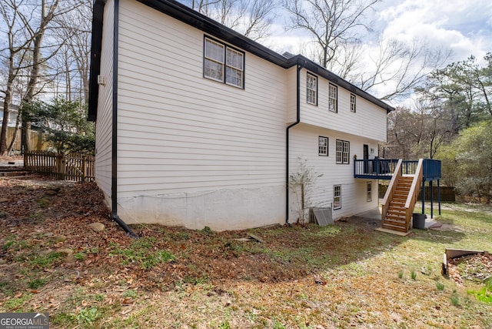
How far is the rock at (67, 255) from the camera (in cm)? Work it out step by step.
Endpoints: (57, 251), (73, 251)
True span ≈ 28.1 cm
Span in pixels = 73 - 57 = 16 px
Focal length ≈ 220 px
Distance from the camera = focal length * true span / span in pixels = 220 * 28.1 / 16 = 386.4 cm
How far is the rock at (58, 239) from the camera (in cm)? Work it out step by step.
Endpoints: (52, 239), (66, 238)
True span ≈ 27.5 cm
Span in pixels = sqrt((66 - 52)^2 + (239 - 238)^2) = 14 px
Distance from the camera = focal length * true span / span in pixels = 220 * 27.5 / 14 = 432.1 cm
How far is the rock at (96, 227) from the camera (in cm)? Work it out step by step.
Endpoints: (89, 226), (105, 226)
True span ≈ 34.2 cm
Span in pixels = 105 - 89 = 16 px
Distance from the camera = focal length * true span / span in pixels = 220 * 34.2 / 16 = 470.3 cm
